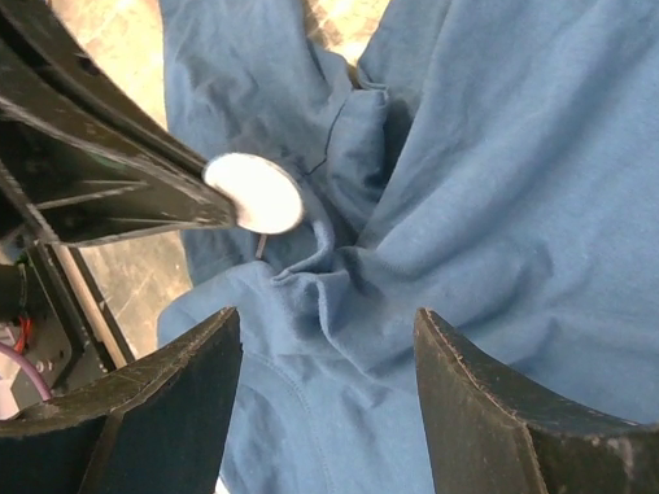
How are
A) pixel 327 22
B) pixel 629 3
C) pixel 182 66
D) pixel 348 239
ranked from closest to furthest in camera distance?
pixel 629 3 < pixel 348 239 < pixel 327 22 < pixel 182 66

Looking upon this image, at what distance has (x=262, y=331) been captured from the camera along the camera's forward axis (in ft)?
0.922

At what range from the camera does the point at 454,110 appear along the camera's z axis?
22.8 cm

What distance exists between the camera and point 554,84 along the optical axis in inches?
7.80

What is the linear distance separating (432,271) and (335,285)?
47mm

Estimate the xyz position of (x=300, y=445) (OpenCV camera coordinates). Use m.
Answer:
(-0.016, 0.110, 0.282)

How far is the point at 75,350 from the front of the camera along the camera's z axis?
16.03 inches

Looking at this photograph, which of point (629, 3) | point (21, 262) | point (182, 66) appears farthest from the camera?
point (21, 262)

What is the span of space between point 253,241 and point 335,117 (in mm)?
94

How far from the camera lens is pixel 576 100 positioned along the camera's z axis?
19.5 cm

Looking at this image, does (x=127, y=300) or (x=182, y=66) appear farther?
(x=127, y=300)

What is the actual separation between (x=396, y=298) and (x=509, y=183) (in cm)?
6.6

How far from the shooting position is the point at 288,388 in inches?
11.29

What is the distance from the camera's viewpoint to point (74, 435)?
0.061 meters

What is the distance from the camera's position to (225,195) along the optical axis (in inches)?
8.47

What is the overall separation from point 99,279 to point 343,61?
265mm

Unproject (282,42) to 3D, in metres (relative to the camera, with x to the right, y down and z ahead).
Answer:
(-0.026, -0.114, 0.286)

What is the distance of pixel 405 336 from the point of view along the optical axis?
207mm

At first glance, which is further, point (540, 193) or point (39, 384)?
point (39, 384)

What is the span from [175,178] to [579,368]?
181 mm

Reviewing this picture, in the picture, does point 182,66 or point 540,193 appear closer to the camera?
point 540,193

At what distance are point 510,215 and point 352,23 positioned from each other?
0.459 ft

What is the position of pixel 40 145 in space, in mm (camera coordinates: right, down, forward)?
(-116, -41, 209)
